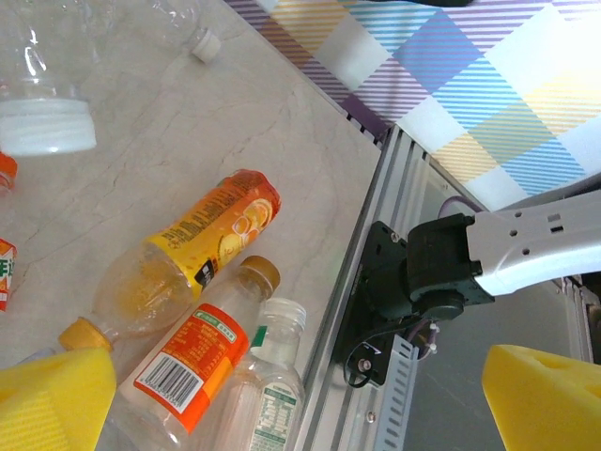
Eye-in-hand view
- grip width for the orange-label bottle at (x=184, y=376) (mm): 48
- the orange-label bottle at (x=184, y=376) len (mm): 72
